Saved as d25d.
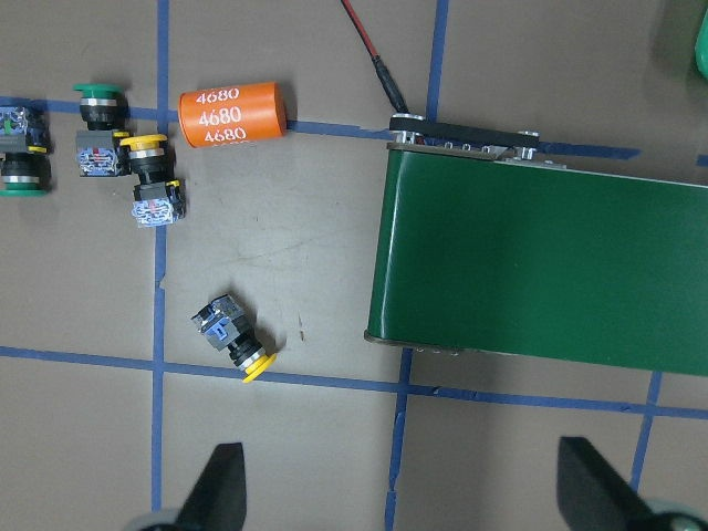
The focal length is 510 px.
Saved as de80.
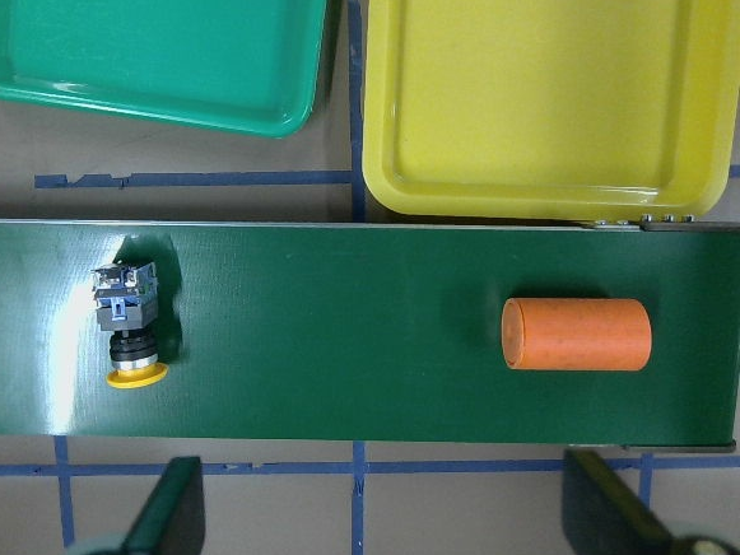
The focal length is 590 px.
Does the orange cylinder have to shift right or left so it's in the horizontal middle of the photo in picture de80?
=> Left
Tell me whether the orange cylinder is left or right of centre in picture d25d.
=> Left
